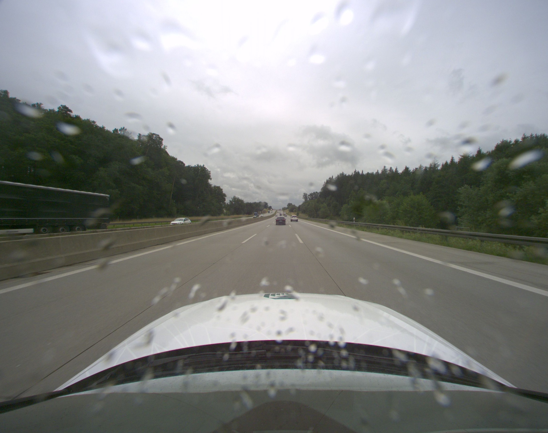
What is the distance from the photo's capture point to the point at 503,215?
23709 mm

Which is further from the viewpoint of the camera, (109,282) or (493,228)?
(493,228)

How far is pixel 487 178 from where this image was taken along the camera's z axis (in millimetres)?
29445

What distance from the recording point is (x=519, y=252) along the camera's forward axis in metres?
7.06

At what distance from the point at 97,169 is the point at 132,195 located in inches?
458

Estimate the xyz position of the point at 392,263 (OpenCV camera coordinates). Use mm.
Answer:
(3675, 1515, 6556)

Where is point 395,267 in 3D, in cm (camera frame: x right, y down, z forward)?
(341, 150, 596)

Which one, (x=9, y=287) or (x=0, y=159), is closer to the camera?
(x=9, y=287)

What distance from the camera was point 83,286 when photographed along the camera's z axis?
4.64m

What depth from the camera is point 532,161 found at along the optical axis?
24.6m

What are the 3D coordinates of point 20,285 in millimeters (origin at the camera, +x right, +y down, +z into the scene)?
(-5979, 1616, 4766)

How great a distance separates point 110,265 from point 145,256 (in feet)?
4.82

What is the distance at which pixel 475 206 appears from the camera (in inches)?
1176

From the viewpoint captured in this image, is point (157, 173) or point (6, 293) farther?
point (157, 173)

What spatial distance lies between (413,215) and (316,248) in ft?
134

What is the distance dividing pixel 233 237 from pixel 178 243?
13.3 feet

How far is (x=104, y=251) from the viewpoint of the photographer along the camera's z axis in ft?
27.7

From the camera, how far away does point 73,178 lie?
163 ft

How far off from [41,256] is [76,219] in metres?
16.7

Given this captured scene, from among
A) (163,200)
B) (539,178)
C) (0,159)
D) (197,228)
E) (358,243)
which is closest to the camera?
(358,243)

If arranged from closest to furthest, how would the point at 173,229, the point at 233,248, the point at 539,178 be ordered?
the point at 233,248, the point at 173,229, the point at 539,178

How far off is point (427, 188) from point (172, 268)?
8668 centimetres

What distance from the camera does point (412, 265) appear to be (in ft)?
20.5
